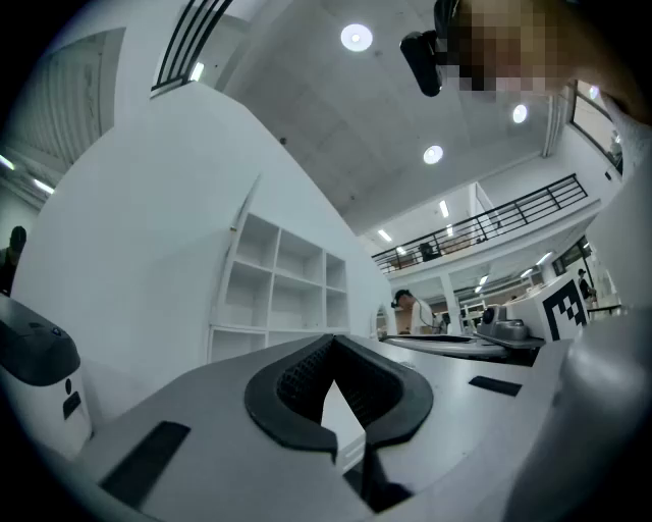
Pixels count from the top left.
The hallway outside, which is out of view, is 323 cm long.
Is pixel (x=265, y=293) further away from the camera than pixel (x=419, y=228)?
No.

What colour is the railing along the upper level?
The railing is black.

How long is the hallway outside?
323 cm long.

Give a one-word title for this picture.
Workspace

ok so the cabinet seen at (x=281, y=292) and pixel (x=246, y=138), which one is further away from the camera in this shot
Pixel (x=246, y=138).

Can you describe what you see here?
A fisheye view shows a black gripper in front of a white wall with cubby shelves, in a bright, high-ceilinged space with an upper railing and people in the background.

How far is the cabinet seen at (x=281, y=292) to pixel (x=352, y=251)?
1.29 meters.

